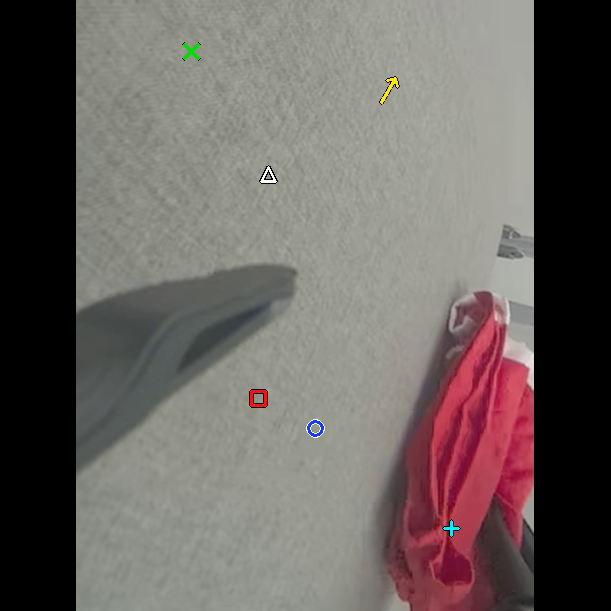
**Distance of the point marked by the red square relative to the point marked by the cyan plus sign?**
Roughly 0.184 m.

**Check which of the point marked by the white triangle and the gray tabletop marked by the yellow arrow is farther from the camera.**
The gray tabletop marked by the yellow arrow.

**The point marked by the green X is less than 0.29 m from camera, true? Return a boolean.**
True

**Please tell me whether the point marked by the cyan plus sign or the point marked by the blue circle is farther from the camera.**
The point marked by the cyan plus sign.

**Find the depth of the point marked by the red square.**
Roughly 0.248 m.

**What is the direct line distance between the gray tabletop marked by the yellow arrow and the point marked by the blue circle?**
Roughly 0.149 m.

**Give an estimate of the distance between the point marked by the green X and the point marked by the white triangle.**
Roughly 0.057 m.

